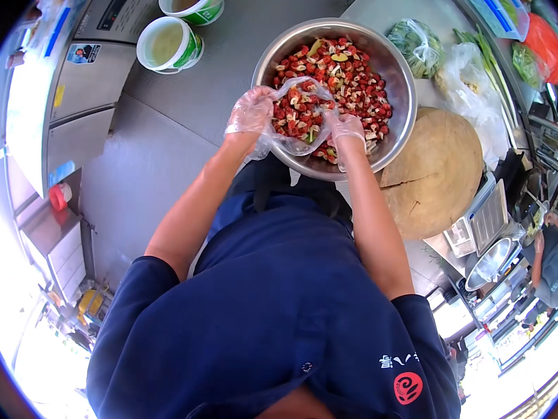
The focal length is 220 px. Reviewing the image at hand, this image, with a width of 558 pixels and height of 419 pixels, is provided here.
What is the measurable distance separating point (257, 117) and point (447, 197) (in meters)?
0.602

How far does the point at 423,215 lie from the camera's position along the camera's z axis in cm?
55.1

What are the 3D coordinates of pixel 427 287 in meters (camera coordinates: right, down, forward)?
(1.669, 0.912, 1.896)

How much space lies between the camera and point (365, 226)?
351 mm

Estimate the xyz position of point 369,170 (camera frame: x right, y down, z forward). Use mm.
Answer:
(165, -70, 366)

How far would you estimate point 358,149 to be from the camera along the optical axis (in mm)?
375

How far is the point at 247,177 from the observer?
59.8 cm

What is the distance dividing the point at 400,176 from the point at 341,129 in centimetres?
22.8

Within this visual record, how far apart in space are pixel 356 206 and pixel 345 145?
120mm

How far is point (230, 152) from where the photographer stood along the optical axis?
34.1 cm

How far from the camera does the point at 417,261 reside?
186.7cm

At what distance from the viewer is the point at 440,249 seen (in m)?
1.006

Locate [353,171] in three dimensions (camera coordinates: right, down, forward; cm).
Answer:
(13.9, -7.1, 38.1)

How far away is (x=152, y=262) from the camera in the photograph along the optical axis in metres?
0.252

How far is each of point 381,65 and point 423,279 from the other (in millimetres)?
2211

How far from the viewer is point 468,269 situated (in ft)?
2.513

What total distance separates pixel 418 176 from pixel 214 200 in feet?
1.690
